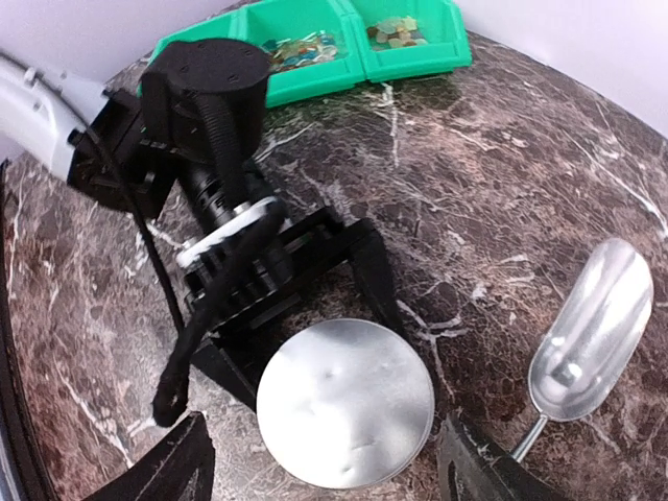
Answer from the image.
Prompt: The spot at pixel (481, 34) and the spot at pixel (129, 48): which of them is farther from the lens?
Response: The spot at pixel (129, 48) is further.

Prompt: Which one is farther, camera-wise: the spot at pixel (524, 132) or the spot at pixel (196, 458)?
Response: It would be the spot at pixel (524, 132).

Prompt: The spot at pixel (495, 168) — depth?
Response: It's about 28.8 cm away.

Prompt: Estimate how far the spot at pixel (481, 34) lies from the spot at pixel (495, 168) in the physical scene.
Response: Close to 29.7 cm.

